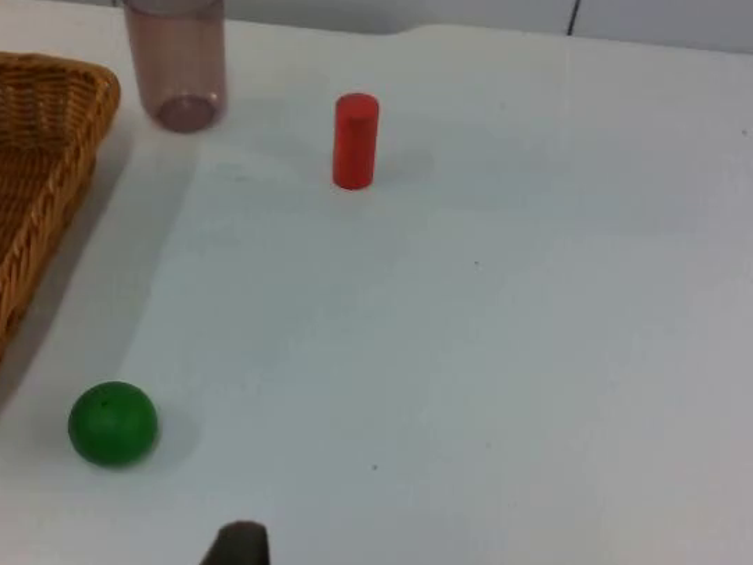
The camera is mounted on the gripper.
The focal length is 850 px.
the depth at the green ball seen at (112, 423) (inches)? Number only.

16.5

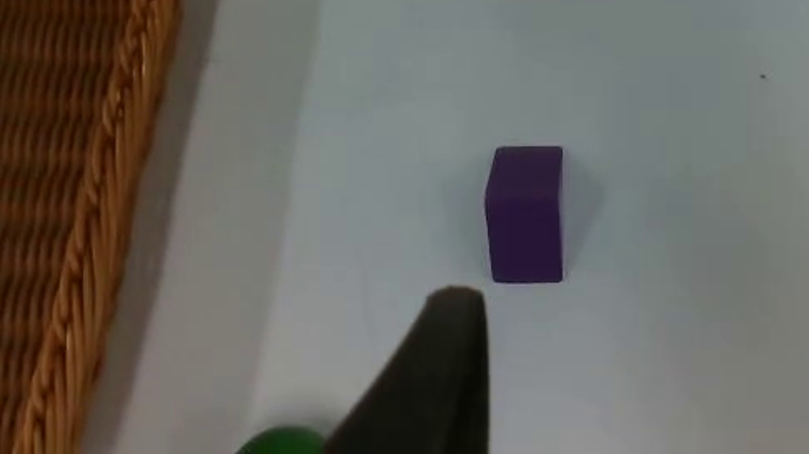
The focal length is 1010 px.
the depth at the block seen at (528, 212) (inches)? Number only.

15.2

